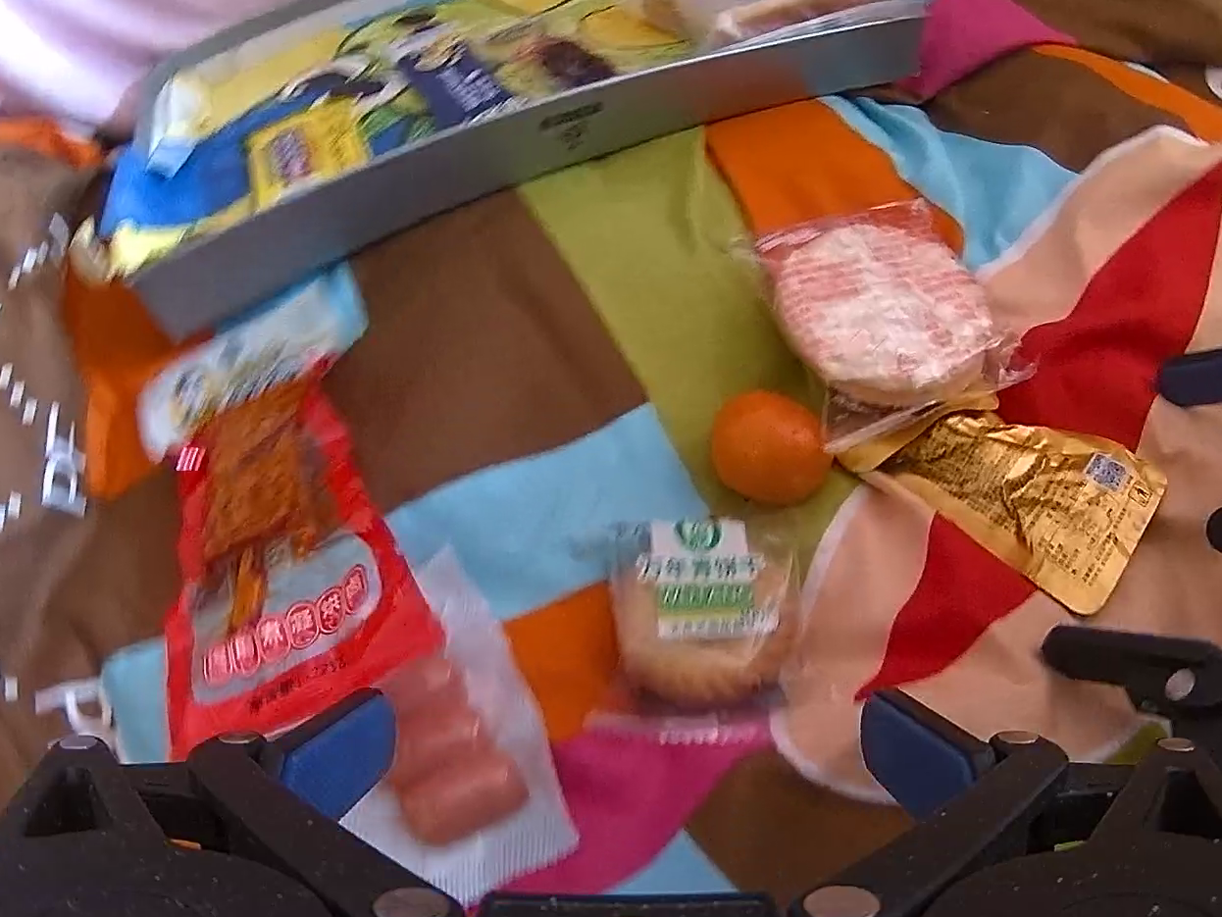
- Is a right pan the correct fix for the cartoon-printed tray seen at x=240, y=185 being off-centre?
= no
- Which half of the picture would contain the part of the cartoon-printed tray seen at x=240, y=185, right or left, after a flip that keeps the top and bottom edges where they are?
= right
